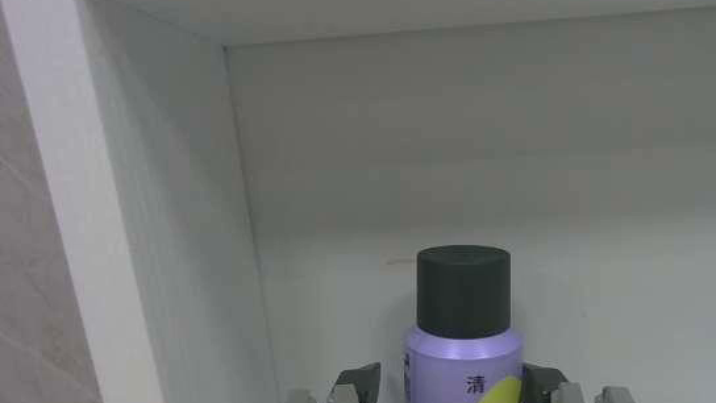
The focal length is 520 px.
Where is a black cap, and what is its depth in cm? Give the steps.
Position in the image: (463, 279)
Edge pixels: (417, 291), (510, 291)
Size in pixels = 510 − 417 = 93 px
Real size ≈ 3.3 cm
Depth = focal length × real size ÷ size in pixels = 520 × 3.3 ÷ 93 = 18.5 cm
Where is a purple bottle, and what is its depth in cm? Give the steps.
Position in the image: (463, 365)
Edge pixels: (407, 335), (519, 335)
Size in pixels = 519 − 407 = 112 px
Real size ≈ 4.1 cm
Depth = focal length × real size ÷ size in pixels = 520 × 4.1 ÷ 112 = 19.0 cm
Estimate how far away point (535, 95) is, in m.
0.216
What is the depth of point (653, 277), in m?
0.233
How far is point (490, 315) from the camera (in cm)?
18.1
